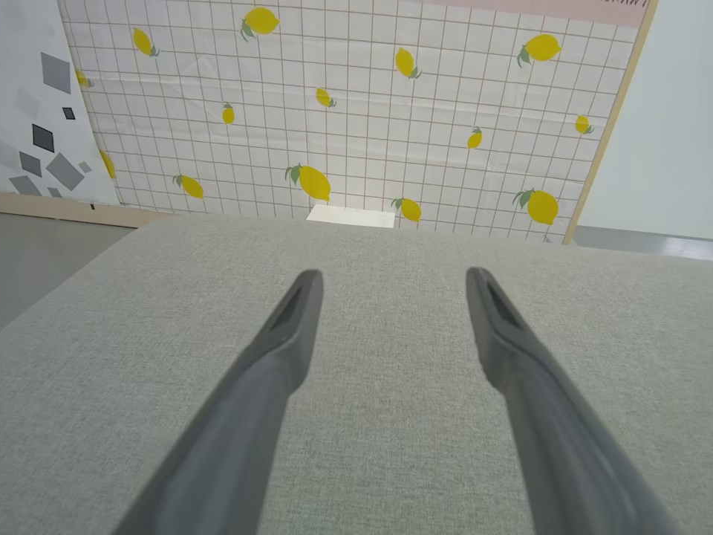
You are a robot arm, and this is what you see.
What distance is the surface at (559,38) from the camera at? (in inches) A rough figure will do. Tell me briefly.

27 inches from the camera.

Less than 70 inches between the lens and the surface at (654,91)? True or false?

True.

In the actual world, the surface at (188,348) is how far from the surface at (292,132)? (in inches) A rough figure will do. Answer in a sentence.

I'd say 28 inches.

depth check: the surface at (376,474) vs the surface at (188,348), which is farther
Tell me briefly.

Looks like the surface at (188,348).

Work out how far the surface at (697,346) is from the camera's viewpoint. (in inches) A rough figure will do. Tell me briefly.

Looks like 11 inches.

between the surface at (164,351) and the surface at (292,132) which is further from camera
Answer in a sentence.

The surface at (292,132) is the farther one.

